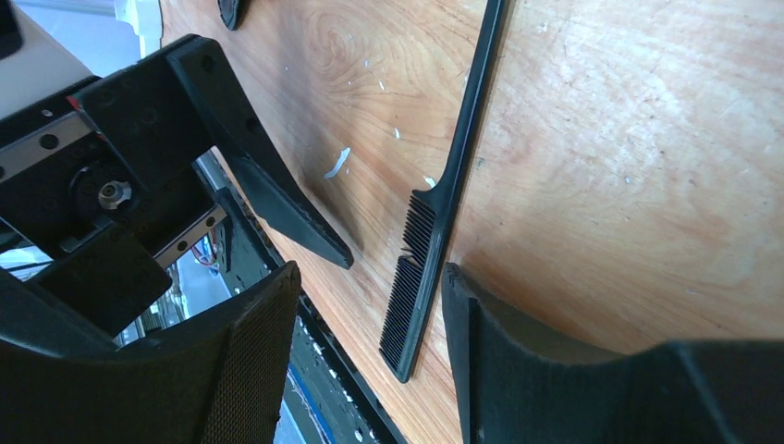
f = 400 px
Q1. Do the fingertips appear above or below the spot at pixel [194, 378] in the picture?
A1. In the picture, the fingertips are above the spot at pixel [194, 378].

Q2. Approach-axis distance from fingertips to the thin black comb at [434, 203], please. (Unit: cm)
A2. That'd be 2.0 centimetres.

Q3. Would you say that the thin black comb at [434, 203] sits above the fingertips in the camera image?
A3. Yes.

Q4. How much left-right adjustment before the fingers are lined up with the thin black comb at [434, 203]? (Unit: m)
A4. Looks like 0.023 metres right.

